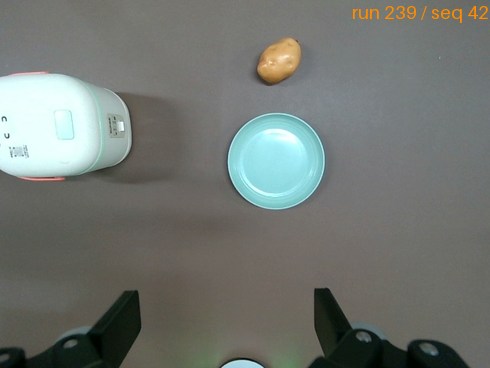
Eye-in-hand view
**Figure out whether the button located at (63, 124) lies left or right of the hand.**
left

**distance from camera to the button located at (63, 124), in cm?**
44.9

